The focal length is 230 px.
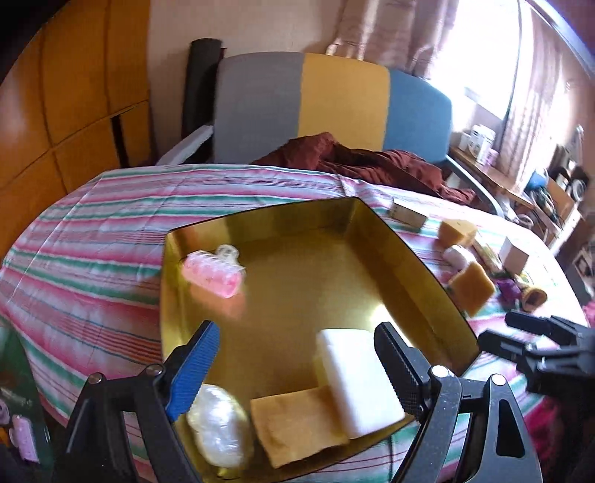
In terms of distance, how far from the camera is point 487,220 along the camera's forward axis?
0.483m

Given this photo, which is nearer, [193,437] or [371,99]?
[193,437]

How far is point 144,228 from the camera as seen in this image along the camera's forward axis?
332mm

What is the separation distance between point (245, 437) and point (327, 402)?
0.235 feet

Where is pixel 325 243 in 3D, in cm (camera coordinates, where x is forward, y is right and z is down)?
(32.9, 4.4, -2.3)

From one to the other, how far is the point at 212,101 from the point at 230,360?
1101 mm

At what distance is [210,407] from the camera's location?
0.139 metres

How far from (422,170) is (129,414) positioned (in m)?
0.823

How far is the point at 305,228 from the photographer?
340 mm

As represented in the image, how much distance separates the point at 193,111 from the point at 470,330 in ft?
4.027

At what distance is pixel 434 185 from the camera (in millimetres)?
589

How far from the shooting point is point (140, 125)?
87.8 centimetres

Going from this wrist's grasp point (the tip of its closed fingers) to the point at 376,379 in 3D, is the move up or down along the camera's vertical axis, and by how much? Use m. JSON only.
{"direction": "down", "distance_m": 0.066}

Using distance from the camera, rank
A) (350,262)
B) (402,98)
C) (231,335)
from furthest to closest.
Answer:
(402,98) > (350,262) > (231,335)

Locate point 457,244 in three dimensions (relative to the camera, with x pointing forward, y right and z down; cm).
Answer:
(33.1, 28.6, -2.7)

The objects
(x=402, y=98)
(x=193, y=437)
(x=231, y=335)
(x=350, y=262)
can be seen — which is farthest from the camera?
(x=402, y=98)

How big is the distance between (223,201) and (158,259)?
0.534 feet

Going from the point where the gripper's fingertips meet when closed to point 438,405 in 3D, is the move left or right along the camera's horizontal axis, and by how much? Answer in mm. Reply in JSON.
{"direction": "right", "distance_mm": 46}

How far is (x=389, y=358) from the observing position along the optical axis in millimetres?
90

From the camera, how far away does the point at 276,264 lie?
0.296 m

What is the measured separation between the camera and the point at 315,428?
13.6cm

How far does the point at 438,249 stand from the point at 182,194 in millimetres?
502

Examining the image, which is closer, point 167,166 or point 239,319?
point 239,319

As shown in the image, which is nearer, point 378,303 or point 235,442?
point 235,442

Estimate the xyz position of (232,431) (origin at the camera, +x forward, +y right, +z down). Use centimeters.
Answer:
(13.1, -4.7, 13.0)

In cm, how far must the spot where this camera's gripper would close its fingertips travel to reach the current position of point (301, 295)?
13.6

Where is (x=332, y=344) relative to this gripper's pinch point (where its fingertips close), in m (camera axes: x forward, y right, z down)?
(0.051, 0.031, 0.037)
